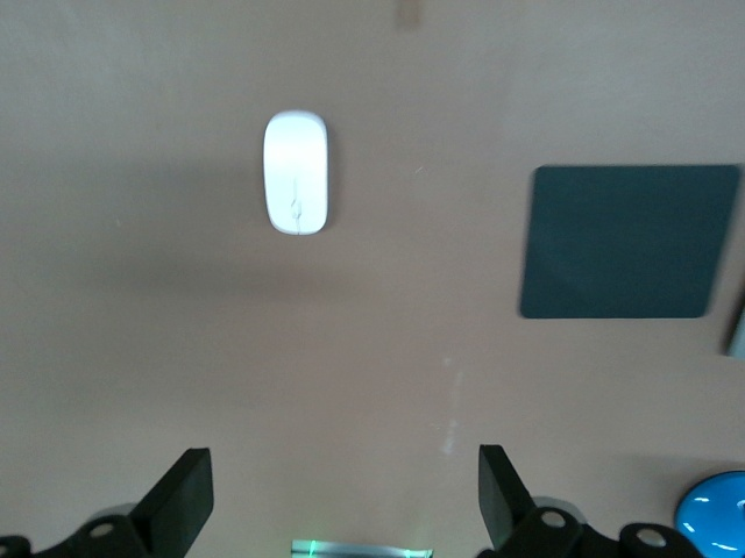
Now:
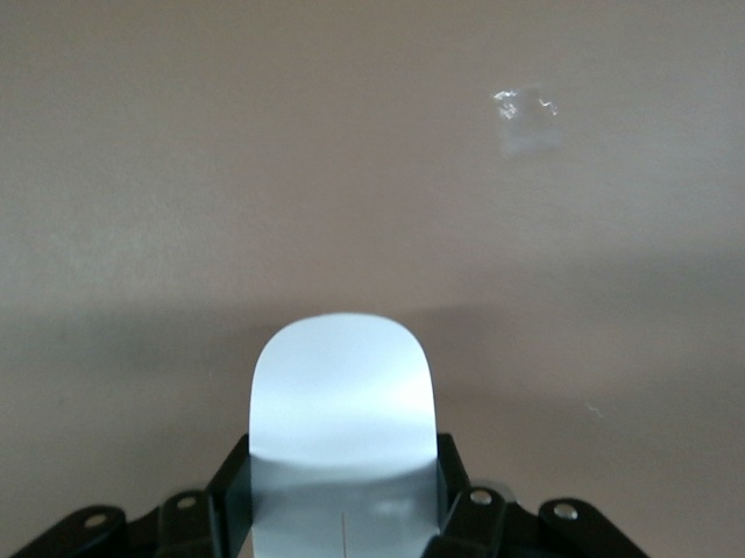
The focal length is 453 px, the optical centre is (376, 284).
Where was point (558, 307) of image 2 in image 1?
[407, 106]
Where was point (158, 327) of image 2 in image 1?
[208, 86]
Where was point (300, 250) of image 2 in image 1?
[283, 55]
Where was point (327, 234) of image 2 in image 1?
[297, 49]
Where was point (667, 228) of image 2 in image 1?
[467, 72]
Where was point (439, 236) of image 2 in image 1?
[353, 59]
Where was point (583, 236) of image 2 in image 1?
[424, 70]
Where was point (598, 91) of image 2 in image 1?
out of view
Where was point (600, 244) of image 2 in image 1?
[432, 76]
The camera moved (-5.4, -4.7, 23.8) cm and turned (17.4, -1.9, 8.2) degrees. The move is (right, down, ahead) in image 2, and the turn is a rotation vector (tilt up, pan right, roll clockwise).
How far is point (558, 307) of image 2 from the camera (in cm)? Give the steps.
In image 1: (407, 106)
Lens distortion: small
Corrected for the turn = (407, 106) rotated by (-17.4, 1.9, -8.2) degrees = (405, 248)
Parallax in x = 405 - 558 = -153 px
Pixels from centre = 405 - 376 = 29 px
Depth = (focal length * move right - pixels from centre * move ahead) / parallax = (453 * (-5.4) - 29 * 23.8) / (-153) = (-2446.2 - 690.2) / (-153) = -3136.4 / (-153) = 20.5 cm
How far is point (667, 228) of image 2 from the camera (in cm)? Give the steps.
In image 1: (467, 72)
Lens distortion: small
Corrected for the turn = (467, 72) rotated by (-17.4, 1.9, -8.2) degrees = (455, 211)
Parallax in x = 455 - 667 = -212 px
Pixels from centre = 455 - 376 = 79 px
Depth = (focal length * move right - pixels from centre * move ahead) / parallax = (453 * (-5.4) - 79 * 23.8) / (-212) = (-2446.2 - 1880.2) / (-212) = -4326.4 / (-212) = 20.4 cm
